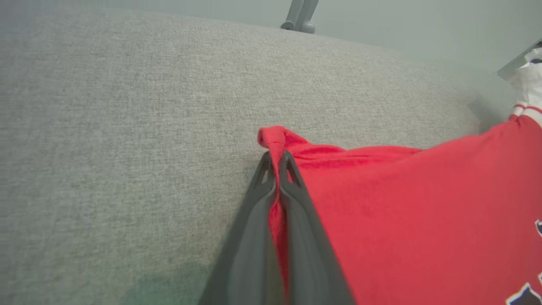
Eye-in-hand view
Prompt: Which of the point at x=47, y=185 and the point at x=212, y=107 is at the greater distance from the camera?
Response: the point at x=212, y=107

Prompt: Find the depth of the point at x=238, y=130. In inches, please.
Response: 5.1 inches

Prompt: how far away is the point at x=53, y=187 from the camera in this shot
In inches, please.
Response: 3.4 inches

Prompt: Out of the point at x=296, y=104 and the point at x=98, y=160, which one is the farther away?
Response: the point at x=296, y=104

